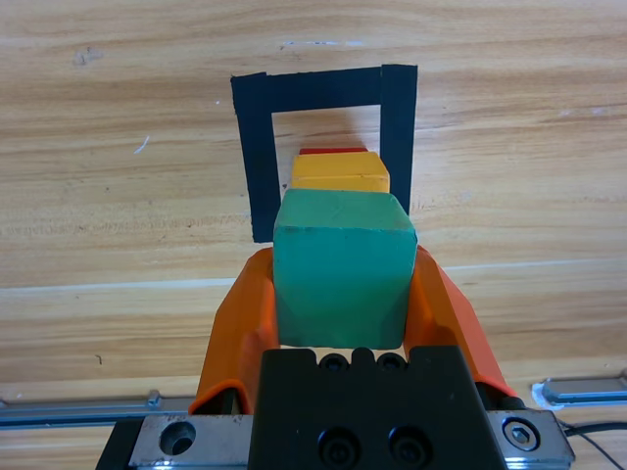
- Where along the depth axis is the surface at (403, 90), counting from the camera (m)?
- Roughly 0.215 m.
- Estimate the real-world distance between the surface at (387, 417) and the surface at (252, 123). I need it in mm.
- Around 191 mm, point to point.
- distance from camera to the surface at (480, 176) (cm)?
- 23.7 cm or so.
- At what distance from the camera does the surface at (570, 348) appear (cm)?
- The surface at (570, 348) sits about 30.0 cm away.
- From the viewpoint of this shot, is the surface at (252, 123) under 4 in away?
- No.
